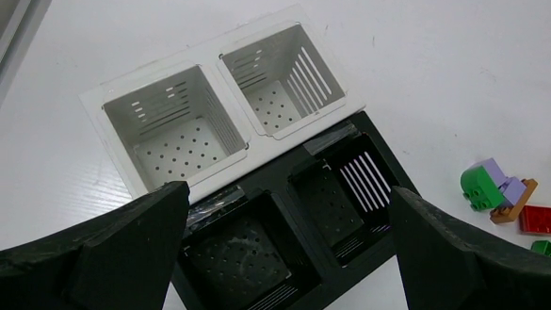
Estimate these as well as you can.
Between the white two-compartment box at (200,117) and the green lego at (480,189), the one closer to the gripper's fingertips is the white two-compartment box.
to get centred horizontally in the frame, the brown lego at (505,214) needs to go left.
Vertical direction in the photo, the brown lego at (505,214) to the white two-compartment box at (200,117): up.
